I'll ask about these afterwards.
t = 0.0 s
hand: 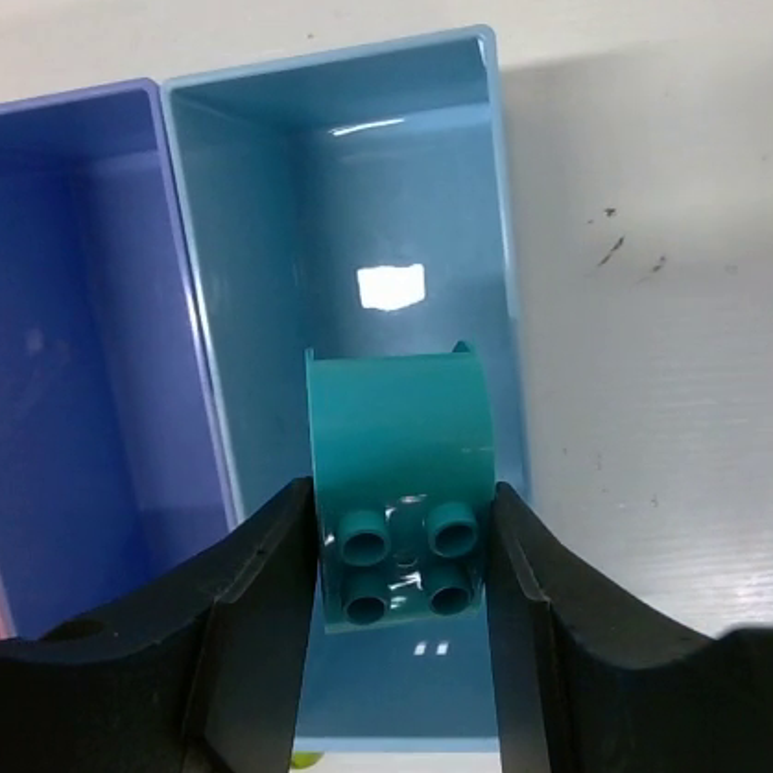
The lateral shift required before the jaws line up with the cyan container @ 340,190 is 2.3 centimetres to the left.
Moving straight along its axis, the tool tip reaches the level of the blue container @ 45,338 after 7.5 centimetres.
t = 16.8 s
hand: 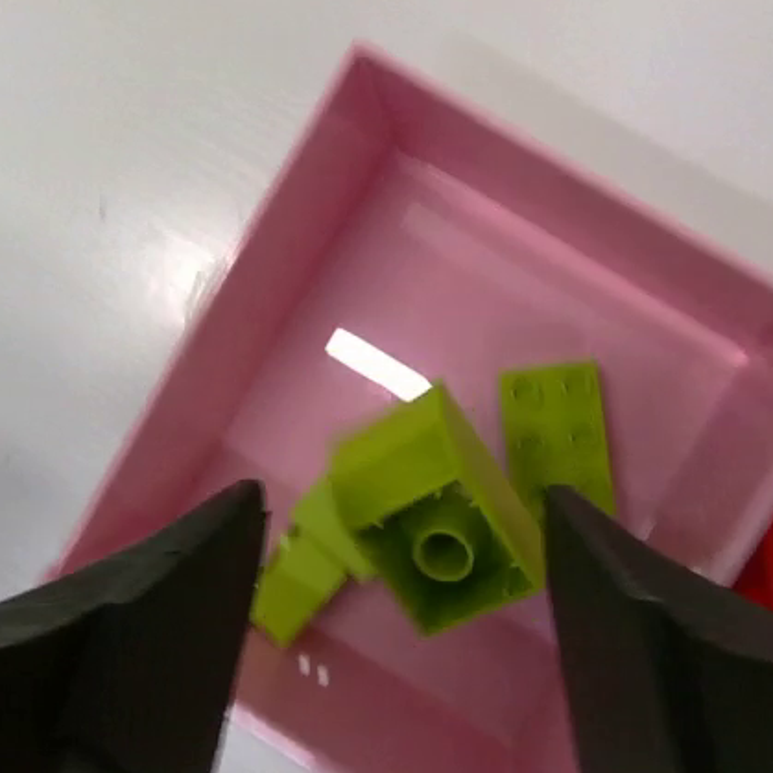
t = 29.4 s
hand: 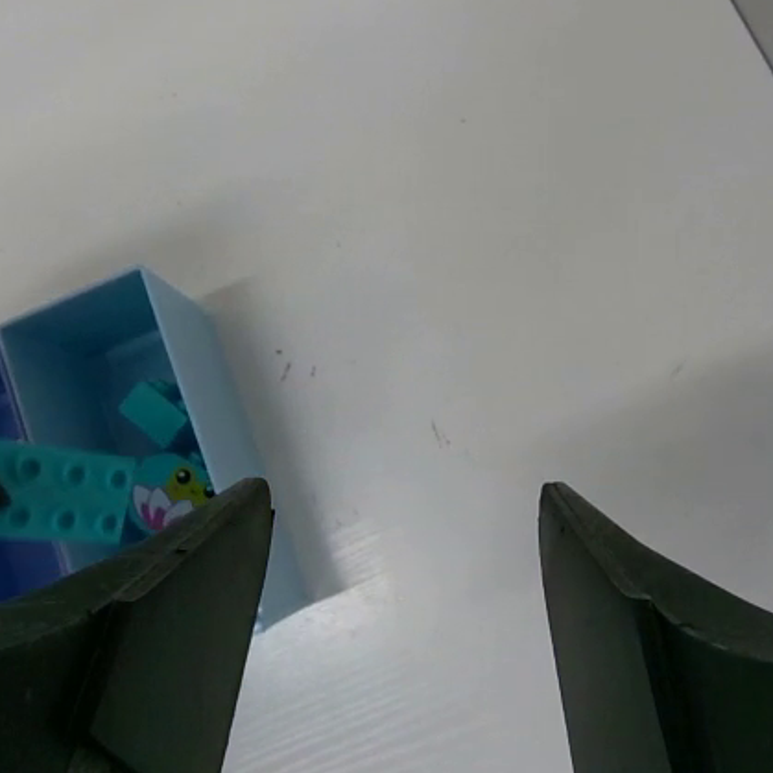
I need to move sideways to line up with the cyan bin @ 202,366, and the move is 10.3 centimetres to the left.
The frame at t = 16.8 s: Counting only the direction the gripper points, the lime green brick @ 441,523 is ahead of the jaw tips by 0.6 centimetres.
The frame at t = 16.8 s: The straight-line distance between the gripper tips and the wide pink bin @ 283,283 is 10.6 centimetres.
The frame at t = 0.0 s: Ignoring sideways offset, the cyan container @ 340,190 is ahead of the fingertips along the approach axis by 11.5 centimetres.
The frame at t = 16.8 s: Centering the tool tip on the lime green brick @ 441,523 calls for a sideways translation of 0.9 centimetres to the right.
